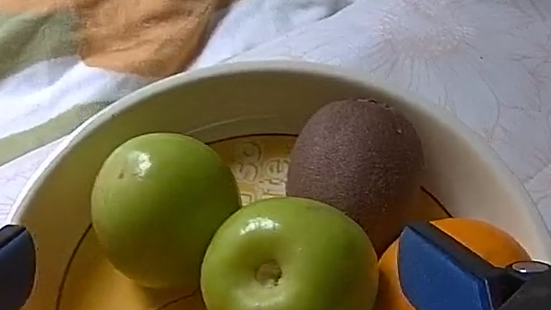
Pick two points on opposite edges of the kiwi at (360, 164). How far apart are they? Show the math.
True size: about 4.9 cm
Opposite edges: (303, 127), (414, 200)
Size in the image = sqrt((414 - 303)^2 + (200 - 127)^2) = 133 px
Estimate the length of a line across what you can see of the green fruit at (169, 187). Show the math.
True size: about 5.2 cm
Opposite edges: (122, 272), (196, 139)
Size in the image = sqrt((196 - 122)^2 + (272 - 139)^2) = 152 px
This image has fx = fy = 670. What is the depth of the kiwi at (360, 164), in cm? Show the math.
Distance = focal length * true size / size in the image = 670 * 4.9 / 133 = 24.7 cm
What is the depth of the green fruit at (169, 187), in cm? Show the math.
Distance = focal length * true size / size in the image = 670 * 5.2 / 152 = 22.9 cm
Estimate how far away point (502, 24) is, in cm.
33.2
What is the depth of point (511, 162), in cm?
27.9
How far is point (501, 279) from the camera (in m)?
0.104
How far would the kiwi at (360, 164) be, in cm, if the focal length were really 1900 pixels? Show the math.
Distance = focal length * true size / size in the image = 1900 * 4.9 / 133 = 70.0 cm
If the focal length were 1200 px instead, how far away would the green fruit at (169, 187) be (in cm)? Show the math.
Distance = focal length * true size / size in the image = 1200 * 5.2 / 152 = 41.1 cm
